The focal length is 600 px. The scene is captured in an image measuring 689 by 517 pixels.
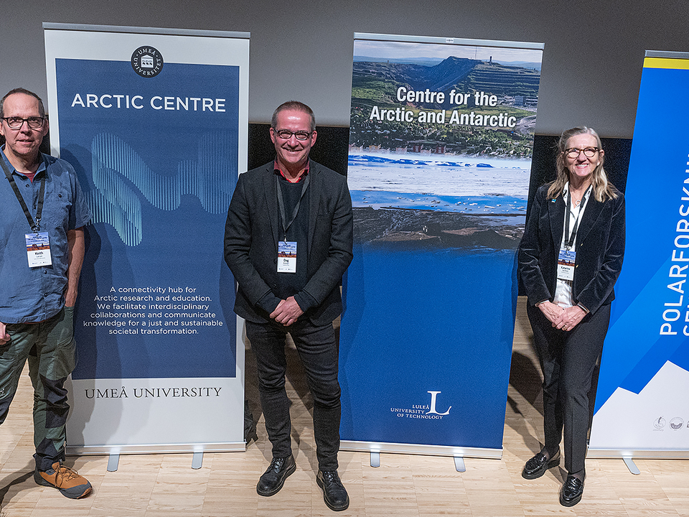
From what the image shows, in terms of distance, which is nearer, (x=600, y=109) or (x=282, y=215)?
(x=282, y=215)

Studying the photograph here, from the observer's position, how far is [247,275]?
2.51m

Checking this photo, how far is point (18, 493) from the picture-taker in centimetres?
276

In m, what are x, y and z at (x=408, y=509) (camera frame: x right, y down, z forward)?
(0.28, 1.12, 2.68)

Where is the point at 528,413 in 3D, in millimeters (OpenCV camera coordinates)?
(1113, 935, 3584)

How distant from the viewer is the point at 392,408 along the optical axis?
3.01 meters

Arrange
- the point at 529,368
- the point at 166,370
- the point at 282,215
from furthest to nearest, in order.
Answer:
the point at 529,368, the point at 166,370, the point at 282,215

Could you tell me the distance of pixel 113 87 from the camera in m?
2.64

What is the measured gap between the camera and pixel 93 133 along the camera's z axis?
8.80ft

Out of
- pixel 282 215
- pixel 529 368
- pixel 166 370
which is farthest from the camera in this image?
pixel 529 368

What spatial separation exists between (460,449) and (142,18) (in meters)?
3.91

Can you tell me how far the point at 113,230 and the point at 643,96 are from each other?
2.44 metres

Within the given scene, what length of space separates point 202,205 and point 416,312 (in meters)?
1.11

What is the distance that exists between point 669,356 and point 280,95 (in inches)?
132

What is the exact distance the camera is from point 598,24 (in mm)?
4595

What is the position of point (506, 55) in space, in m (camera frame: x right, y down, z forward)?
(0.69, -0.87, 2.54)

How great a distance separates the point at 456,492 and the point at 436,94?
1.83m

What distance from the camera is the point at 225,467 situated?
2989 mm

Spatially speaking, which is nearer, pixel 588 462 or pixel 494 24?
pixel 588 462

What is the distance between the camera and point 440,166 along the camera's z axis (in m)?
2.68

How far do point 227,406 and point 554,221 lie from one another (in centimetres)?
179

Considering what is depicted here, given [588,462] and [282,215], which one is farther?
[588,462]

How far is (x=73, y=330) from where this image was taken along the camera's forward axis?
275 centimetres
